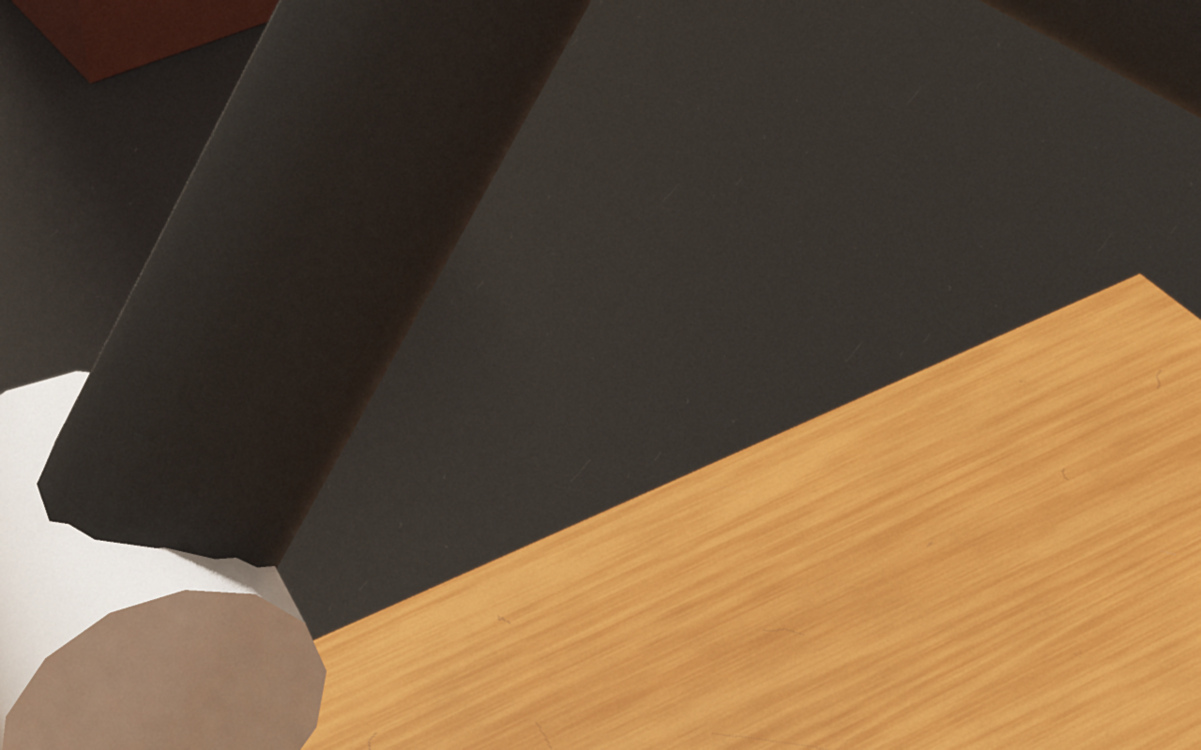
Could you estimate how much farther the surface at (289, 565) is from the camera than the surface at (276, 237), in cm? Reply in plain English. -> The surface at (289, 565) sits 153.2 centimetres further back.
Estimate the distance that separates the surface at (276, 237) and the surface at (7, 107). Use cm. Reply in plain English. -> roughly 200.4 centimetres
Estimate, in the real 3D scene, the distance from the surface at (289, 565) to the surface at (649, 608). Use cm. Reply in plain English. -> Roughly 132.9 centimetres.
